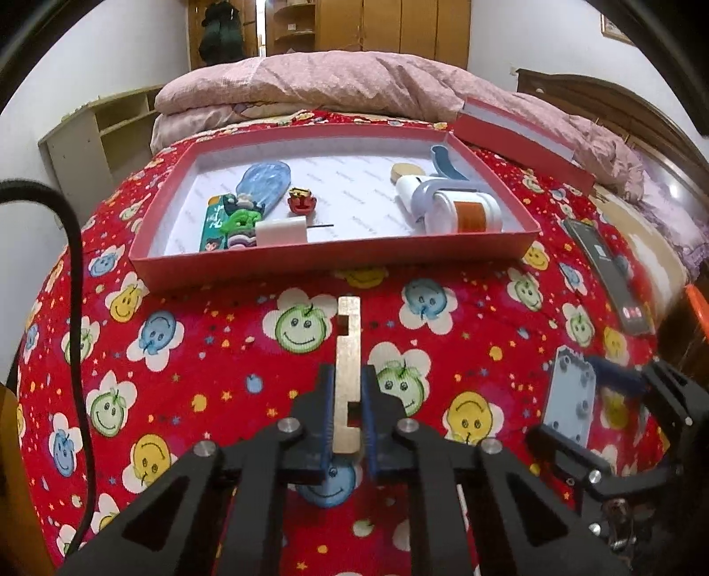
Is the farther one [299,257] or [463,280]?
[463,280]

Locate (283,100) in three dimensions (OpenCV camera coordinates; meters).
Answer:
(-0.157, -0.533, 0.556)

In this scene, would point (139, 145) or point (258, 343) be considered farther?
point (139, 145)

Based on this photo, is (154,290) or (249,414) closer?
(249,414)

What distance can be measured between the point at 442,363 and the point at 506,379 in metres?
0.04

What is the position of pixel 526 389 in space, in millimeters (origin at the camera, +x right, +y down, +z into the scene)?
(105, 50, 124)

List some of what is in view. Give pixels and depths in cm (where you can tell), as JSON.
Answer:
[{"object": "plate", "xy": [570, 399]}, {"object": "notched wooden stick", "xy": [348, 350], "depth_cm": 12.3}, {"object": "red box", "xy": [333, 259], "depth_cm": 15.0}]

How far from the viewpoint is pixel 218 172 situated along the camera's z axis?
233mm

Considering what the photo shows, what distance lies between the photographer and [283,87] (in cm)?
52.8

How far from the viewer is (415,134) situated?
25.2cm

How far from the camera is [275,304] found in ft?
0.48

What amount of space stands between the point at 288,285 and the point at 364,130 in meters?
0.20

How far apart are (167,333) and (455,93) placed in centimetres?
88.9

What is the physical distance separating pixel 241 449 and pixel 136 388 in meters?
0.09

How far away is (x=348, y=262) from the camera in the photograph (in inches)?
6.07

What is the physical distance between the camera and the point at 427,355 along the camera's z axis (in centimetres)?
13.5

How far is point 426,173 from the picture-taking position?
0.806 feet

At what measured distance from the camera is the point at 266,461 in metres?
0.06
